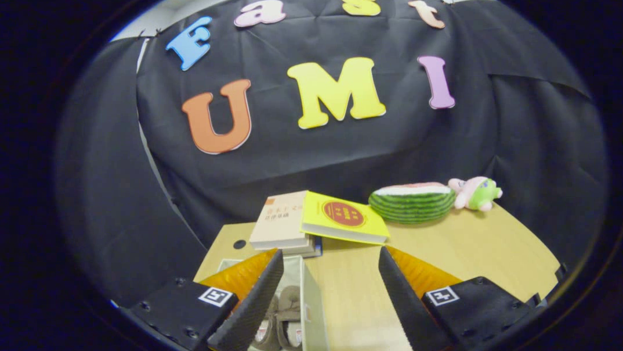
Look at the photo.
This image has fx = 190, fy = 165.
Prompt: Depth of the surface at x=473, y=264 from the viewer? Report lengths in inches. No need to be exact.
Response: 11

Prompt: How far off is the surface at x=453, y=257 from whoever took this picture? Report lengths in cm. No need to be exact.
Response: 35

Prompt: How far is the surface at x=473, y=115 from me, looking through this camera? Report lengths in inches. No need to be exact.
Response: 23

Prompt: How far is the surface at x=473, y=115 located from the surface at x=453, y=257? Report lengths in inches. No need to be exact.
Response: 29

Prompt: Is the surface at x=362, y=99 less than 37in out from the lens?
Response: yes

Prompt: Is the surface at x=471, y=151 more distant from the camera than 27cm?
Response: yes

